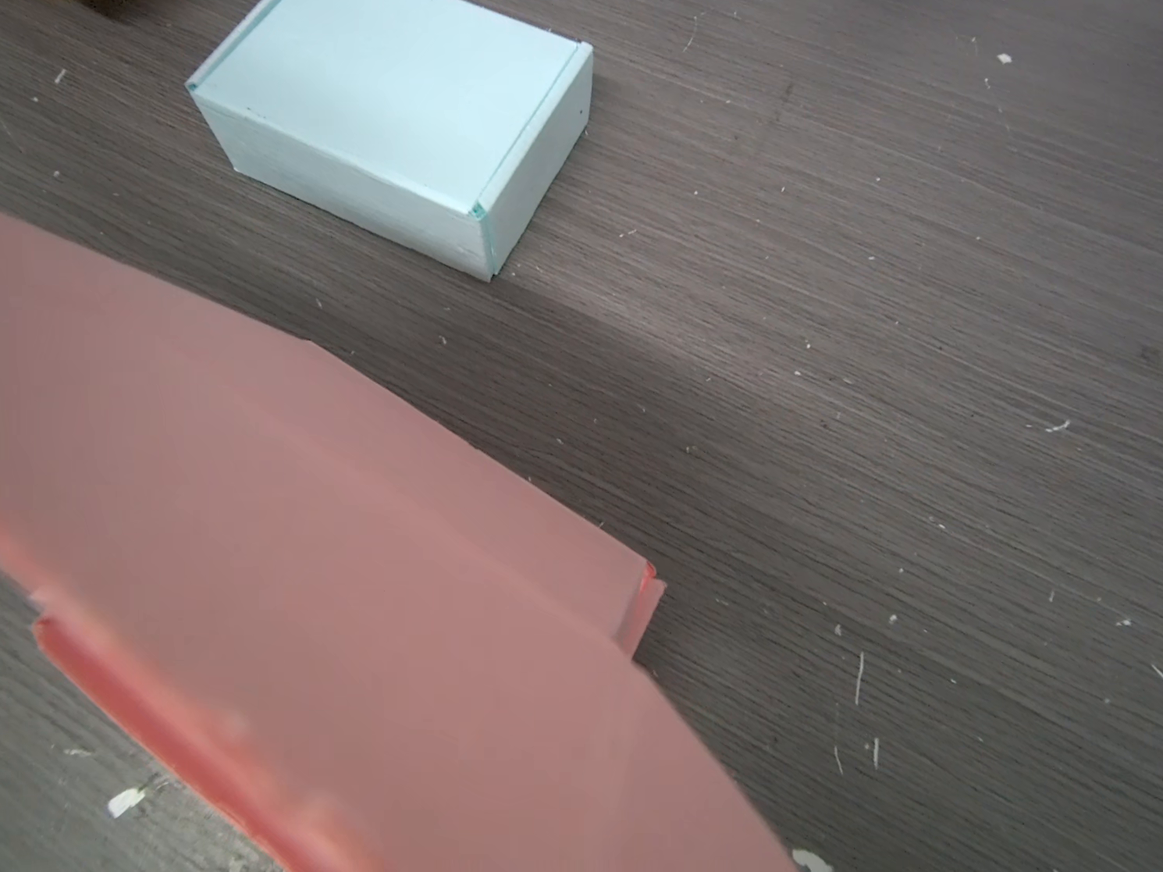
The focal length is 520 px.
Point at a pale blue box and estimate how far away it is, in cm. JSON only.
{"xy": [393, 102], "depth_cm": 22.8}
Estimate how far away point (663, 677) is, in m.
0.19
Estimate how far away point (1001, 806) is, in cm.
17.6
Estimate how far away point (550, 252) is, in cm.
25.1
